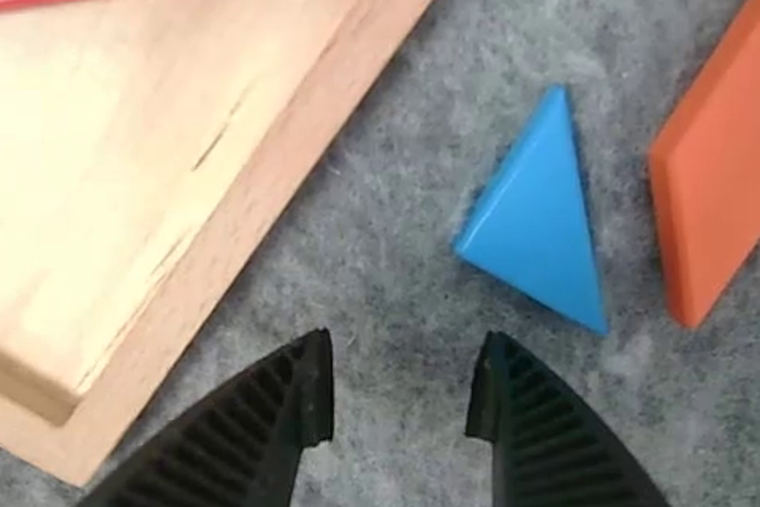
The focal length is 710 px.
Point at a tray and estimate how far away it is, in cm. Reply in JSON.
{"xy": [102, 133], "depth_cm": 12.6}
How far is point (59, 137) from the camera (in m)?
0.125
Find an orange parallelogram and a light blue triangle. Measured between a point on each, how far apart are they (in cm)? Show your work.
Orange parallelogram: at (752, 118), depth ≈ 12.4 cm
Light blue triangle: at (540, 217), depth ≈ 12.8 cm
Gap in the image plane ≈ 4.0 cm
Depth gap = 12.8 − 12.4 = 0.4 cm
Straight-line distance = √(gap in the image plane² + depth gap²) = √(4.0² + 0.4²) = 4.0 cm
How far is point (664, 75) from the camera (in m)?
0.130
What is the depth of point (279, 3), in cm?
12.2
